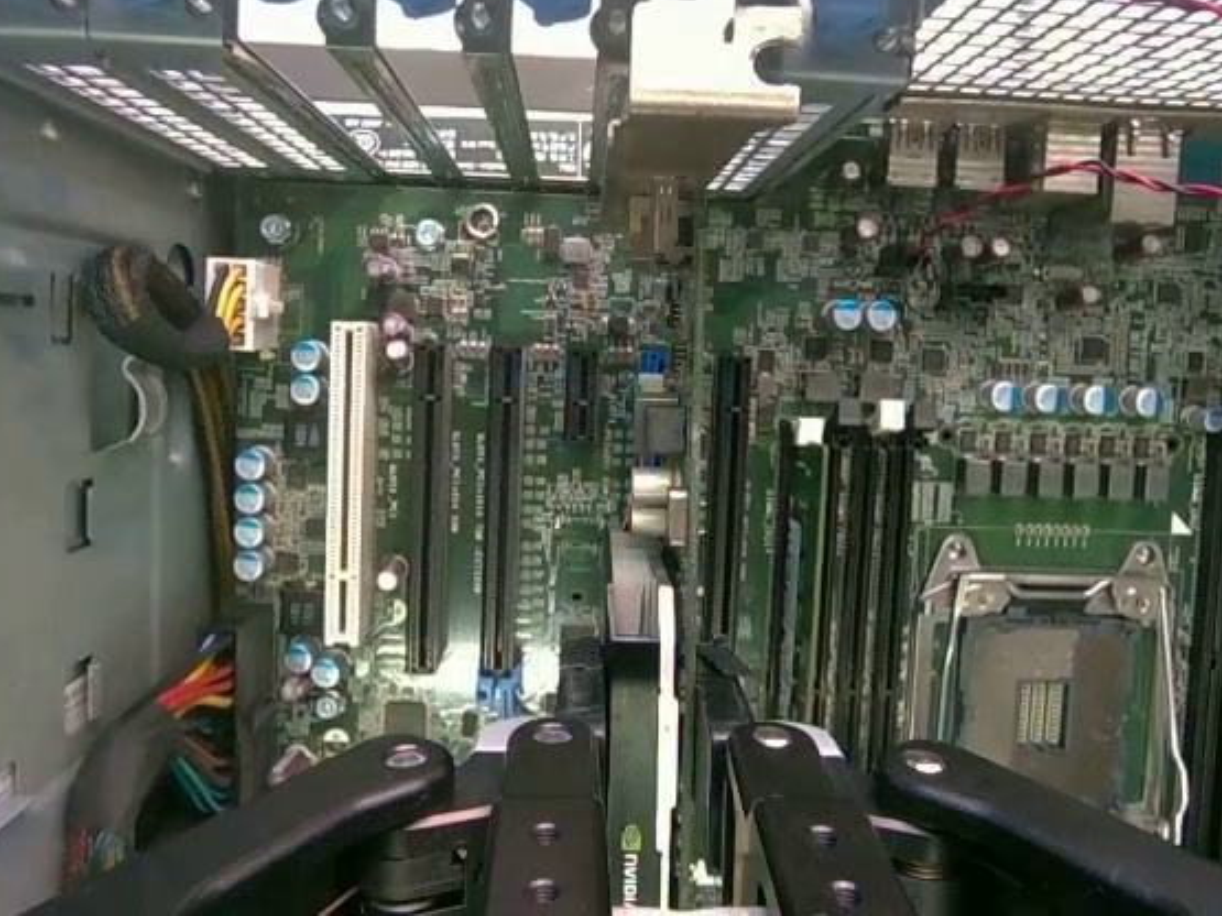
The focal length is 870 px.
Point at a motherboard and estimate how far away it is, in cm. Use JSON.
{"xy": [903, 448], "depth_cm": 23.6}
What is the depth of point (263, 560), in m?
0.234
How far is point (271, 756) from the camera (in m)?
0.235
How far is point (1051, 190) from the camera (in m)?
0.214
